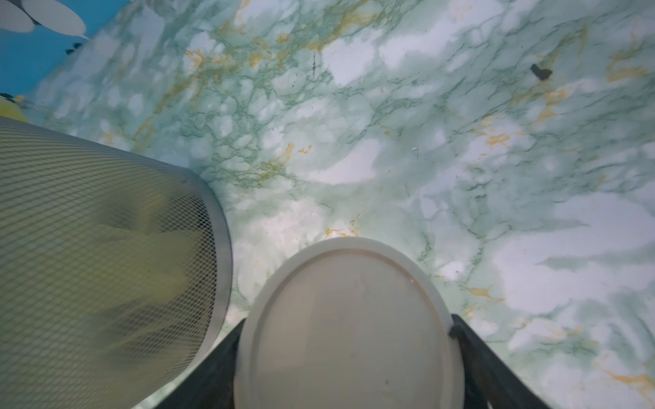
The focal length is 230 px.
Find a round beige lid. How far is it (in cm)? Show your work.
Position in the image: (350, 329)
Edges: (244, 323), (452, 323)
Apparent size = 452 - 244 = 208 px
Actual size ≈ 7.3 cm
Depth = focal length * actual size / apparent size = 230 * 7.3 / 208 = 8.1 cm
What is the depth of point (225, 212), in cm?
22.8
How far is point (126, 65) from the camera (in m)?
0.306
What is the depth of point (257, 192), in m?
0.217
